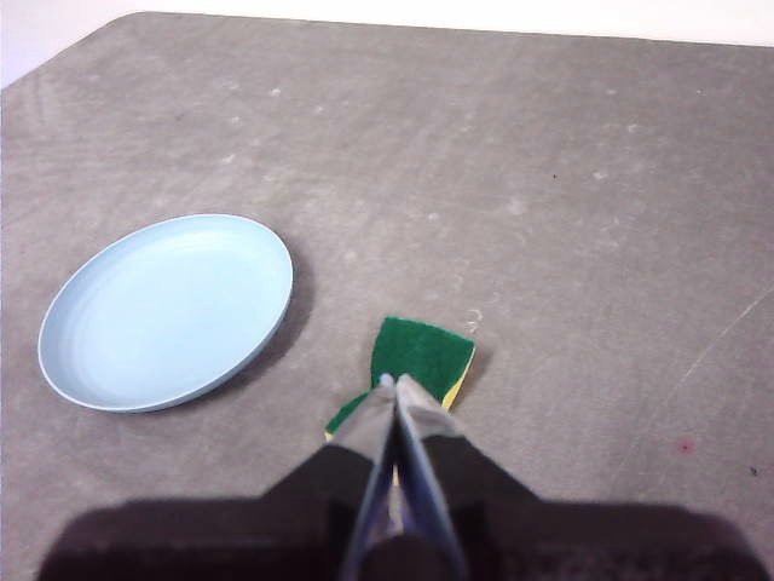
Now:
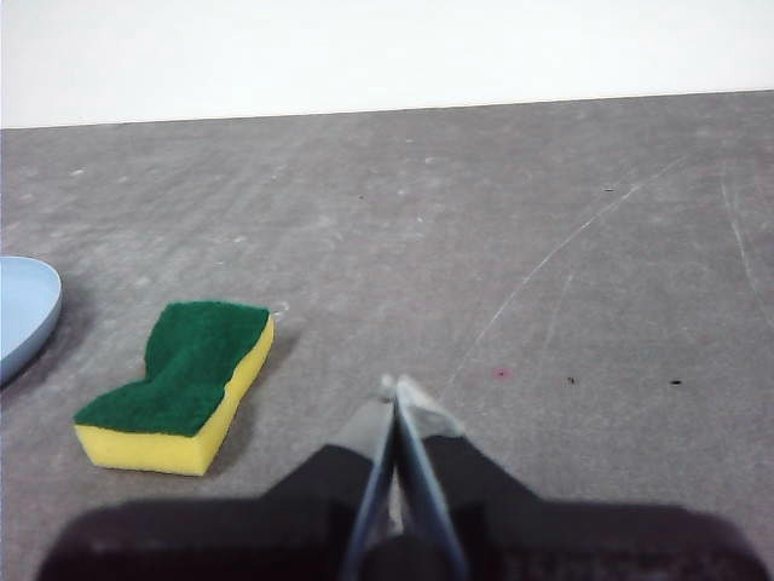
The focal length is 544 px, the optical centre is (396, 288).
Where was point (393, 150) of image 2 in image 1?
[592, 106]
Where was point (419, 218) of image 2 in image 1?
[615, 219]
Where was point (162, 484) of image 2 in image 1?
hidden
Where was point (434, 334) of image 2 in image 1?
[622, 383]
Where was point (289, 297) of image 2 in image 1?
[482, 303]
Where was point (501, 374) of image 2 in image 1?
[684, 448]
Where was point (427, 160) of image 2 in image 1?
[630, 128]
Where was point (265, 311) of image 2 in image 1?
[470, 342]
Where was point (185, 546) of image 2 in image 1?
on the gripper
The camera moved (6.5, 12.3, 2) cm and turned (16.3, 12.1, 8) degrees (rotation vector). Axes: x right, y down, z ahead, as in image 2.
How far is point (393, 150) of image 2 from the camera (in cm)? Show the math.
Match in image 1: (592, 106)
Lens distortion: small
Without the rotation = (592, 106) rotated by (-16.3, -12.1, -8) degrees = (449, 256)
Shift in y = 256 - 150 = 106 px
Pixels from centre = 256 - 288 = -32 px
Depth = (focal length * move down - pixels from centre * move ahead) / shift = (544 * 12.3 - (-32) * 2) / 106 = (6691.2 - (-64)) / 106 = 6755.2 / 106 = 63.7 cm
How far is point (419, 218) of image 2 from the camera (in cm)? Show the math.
Match in image 1: (615, 219)
Lens distortion: small
Without the rotation = (615, 219) rotated by (-16.3, -12.1, -8) degrees = (489, 354)
Shift in y = 354 - 218 = 136 px
Pixels from centre = 354 - 288 = 66 px
Depth = (focal length * move down - pixels from centre * move ahead) / shift = (544 * 12.3 - 66 * 2) / 136 = (6691.2 - 132) / 136 = 6559.2 / 136 = 48.2 cm
